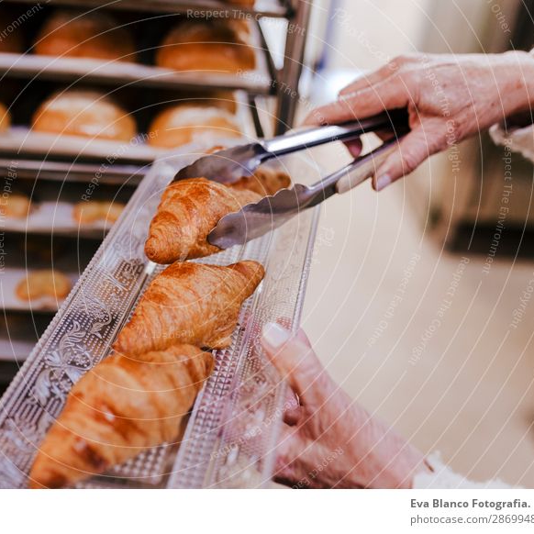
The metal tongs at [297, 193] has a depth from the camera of 0.639 metres.
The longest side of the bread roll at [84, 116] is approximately 0.088 metres.
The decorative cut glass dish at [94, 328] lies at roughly 0.608 metres from the camera.
